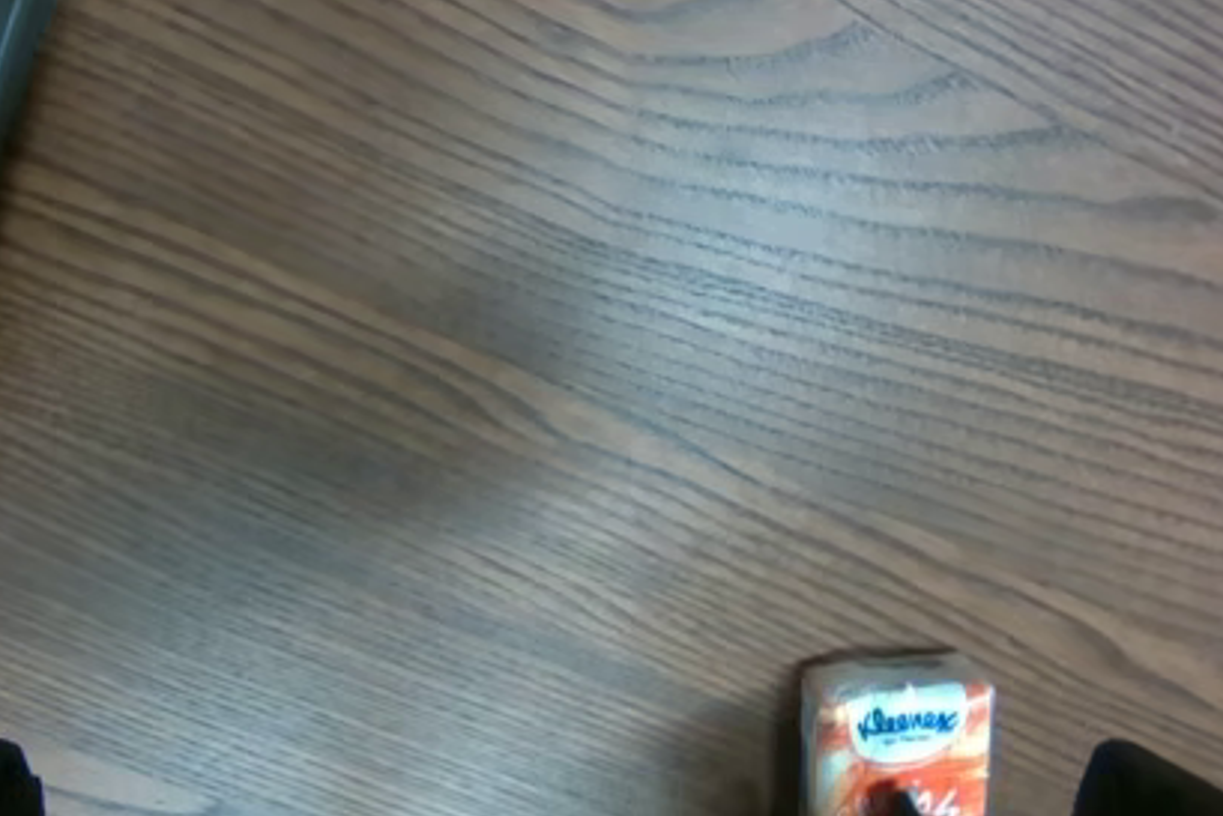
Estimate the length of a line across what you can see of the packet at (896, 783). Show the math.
Physical span ~ 5.4 cm
Edges: (805, 783), (985, 783)
Apparent span = 985 - 805 = 180 px
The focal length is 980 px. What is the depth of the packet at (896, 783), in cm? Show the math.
Depth = focal length * physical span / apparent span = 980 * 5.4 / 180 = 29.4 cm
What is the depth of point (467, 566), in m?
0.29
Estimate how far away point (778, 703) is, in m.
0.30
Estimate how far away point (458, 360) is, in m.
0.27
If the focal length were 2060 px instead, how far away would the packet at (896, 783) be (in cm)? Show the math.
Depth = focal length * physical span / apparent span = 2060 * 5.4 / 180 = 61.8 cm
